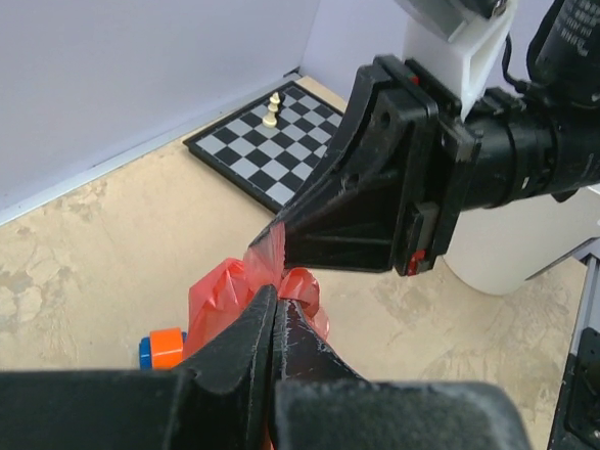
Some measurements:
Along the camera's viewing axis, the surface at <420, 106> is 166 millimeters out.
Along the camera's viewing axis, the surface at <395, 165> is 187 millimeters out.
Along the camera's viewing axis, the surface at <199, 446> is 44 millimeters out.
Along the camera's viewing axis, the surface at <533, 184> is 205 millimeters out.
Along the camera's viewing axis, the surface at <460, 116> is 173 millimeters out.
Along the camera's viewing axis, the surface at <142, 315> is 471 millimeters out.
